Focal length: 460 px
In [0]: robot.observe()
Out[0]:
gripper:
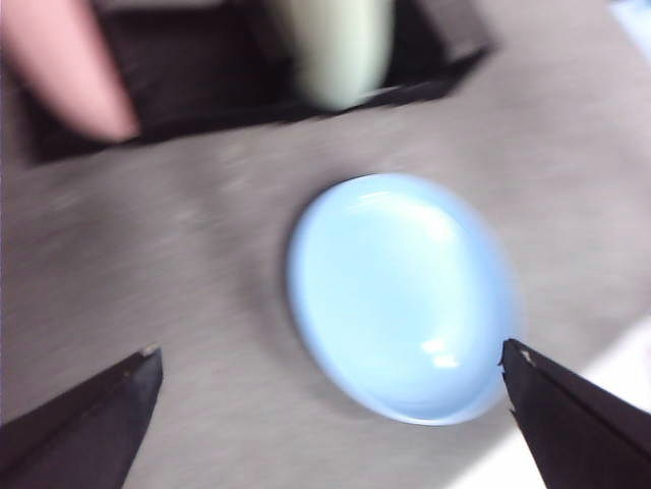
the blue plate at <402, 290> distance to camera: 389 mm.
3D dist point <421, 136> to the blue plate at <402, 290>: 175 mm.
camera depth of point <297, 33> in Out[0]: 314 mm.
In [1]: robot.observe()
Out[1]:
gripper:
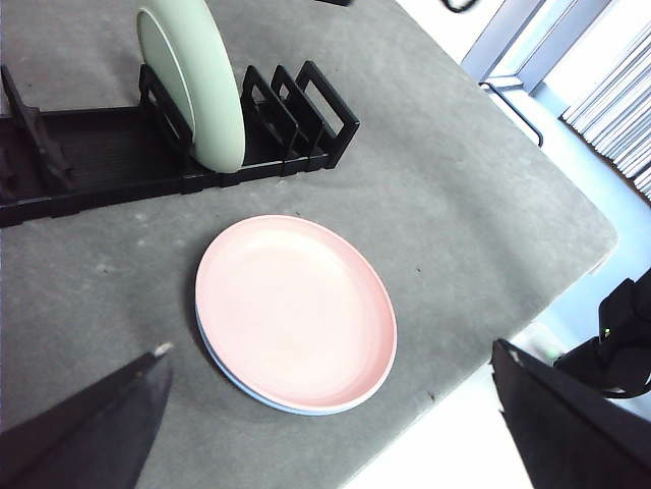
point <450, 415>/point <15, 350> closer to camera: Point <15, 350>.
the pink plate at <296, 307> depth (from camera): 459 mm.
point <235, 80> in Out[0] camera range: 398 mm.
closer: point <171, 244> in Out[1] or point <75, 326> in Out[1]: Point <75, 326> in Out[1].
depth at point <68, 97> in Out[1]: 500 mm.
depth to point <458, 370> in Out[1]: 508 mm.
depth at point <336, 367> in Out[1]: 434 mm.
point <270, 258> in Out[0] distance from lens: 354 mm.
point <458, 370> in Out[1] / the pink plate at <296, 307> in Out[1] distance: 196 mm.
